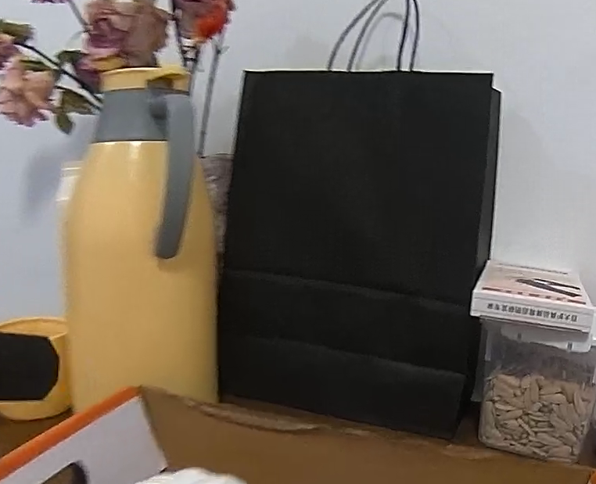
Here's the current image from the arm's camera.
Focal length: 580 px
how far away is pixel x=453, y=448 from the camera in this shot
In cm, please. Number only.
33.2
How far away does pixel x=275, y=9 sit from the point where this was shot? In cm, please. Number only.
66.3
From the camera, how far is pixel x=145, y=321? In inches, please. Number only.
18.2
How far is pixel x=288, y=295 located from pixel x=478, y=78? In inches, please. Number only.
10.6
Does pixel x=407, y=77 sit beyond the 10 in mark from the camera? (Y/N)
Y
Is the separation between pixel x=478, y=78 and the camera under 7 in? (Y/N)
N
